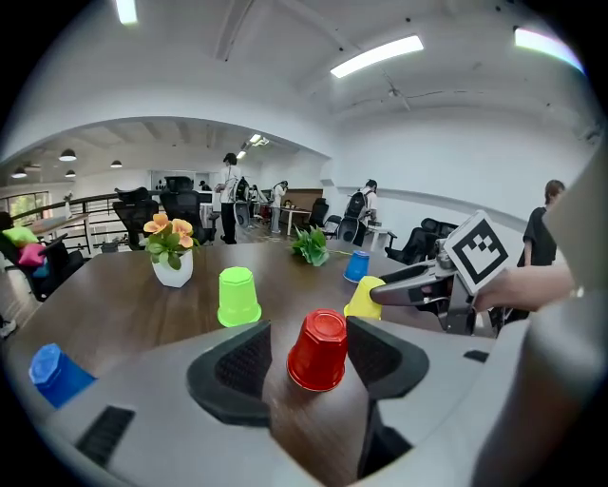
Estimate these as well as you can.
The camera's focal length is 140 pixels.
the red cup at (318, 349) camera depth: 0.12 m
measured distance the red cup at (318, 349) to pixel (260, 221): 5.52 m
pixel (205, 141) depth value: 3.70 m
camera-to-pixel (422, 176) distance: 1.77 m
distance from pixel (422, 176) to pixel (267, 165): 5.03 m
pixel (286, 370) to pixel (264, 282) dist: 0.21 m
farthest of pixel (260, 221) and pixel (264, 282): pixel (260, 221)
